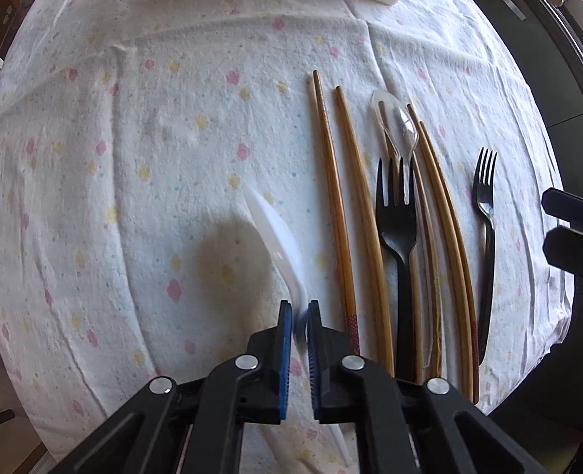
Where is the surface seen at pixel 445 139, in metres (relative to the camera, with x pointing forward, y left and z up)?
(0.171, -0.113, 0.073)

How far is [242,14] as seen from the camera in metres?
0.15

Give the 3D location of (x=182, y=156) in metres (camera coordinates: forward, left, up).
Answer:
(0.133, 0.058, 0.043)

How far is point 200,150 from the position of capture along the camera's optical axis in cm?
13.5

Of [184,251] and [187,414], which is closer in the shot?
[187,414]

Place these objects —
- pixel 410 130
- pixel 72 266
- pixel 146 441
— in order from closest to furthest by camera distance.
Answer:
pixel 146 441, pixel 72 266, pixel 410 130

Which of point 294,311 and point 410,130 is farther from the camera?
point 410,130

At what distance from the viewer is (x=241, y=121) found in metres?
0.14

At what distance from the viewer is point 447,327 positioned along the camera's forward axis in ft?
0.52

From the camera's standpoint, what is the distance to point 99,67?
0.12 m

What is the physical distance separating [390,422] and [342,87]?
17.5cm

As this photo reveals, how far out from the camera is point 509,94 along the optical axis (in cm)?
20.4

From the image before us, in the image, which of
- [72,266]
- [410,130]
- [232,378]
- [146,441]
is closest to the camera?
[146,441]

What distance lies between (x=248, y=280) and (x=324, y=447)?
118mm

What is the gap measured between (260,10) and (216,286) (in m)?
0.19

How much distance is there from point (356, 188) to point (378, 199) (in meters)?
0.01

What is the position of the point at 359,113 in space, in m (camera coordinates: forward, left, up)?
(0.156, -0.042, 0.078)

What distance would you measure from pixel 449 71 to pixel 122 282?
0.29m

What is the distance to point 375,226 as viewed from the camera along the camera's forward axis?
5.90 inches

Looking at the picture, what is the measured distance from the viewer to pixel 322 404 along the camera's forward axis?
0.07m

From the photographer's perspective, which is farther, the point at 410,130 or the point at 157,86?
the point at 410,130

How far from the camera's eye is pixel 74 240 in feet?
0.38

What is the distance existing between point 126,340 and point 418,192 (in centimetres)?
19.0
